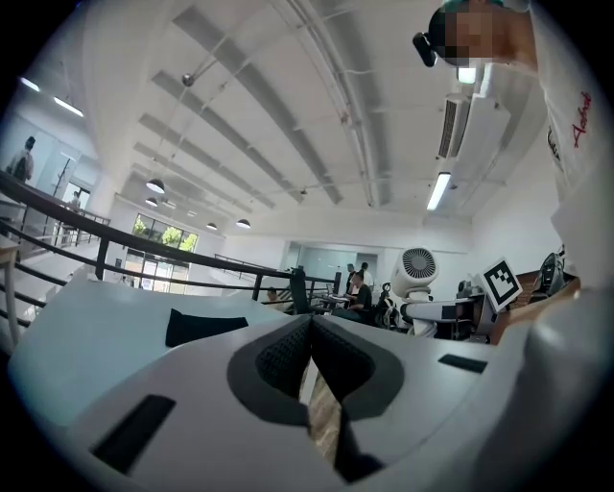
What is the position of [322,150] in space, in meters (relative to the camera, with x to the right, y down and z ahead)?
(0.308, -2.112, 2.946)

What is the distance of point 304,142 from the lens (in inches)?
111.37

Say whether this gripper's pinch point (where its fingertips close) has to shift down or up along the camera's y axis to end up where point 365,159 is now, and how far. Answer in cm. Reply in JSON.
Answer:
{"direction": "up", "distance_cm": 172.3}

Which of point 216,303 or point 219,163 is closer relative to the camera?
point 216,303

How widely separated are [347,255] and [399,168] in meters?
3.712

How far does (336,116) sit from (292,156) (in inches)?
62.93

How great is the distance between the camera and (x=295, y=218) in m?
5.726

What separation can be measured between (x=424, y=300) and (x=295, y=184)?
4.921 m

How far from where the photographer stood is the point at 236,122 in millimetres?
2472

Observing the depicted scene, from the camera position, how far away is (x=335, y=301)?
7.170 ft

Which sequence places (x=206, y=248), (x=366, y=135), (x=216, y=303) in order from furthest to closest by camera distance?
(x=206, y=248) > (x=366, y=135) > (x=216, y=303)

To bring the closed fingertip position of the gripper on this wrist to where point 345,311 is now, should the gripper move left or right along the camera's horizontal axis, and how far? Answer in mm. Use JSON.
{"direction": "right", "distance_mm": 639}

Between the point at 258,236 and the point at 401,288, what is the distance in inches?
259.14

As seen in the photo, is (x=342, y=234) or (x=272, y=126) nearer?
(x=272, y=126)

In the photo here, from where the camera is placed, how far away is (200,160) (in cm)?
355.3

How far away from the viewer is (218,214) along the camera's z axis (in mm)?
6794

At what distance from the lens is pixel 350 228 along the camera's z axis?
15.228ft

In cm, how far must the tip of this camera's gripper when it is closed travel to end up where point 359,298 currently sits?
257.6

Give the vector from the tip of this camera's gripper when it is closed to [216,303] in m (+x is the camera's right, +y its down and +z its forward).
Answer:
(-0.631, 0.346, 0.729)

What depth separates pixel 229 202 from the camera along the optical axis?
570.9 centimetres

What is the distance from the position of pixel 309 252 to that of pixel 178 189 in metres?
6.472

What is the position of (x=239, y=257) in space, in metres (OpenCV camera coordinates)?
(-3.313, 0.630, 6.491)

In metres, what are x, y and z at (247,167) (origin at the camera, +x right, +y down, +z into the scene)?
(-1.909, -2.379, 4.040)

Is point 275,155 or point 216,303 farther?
point 275,155

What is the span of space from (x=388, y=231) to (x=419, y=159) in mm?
2252

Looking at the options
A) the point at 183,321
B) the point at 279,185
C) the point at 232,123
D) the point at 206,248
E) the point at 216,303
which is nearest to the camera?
the point at 183,321

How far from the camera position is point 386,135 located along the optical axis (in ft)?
6.834
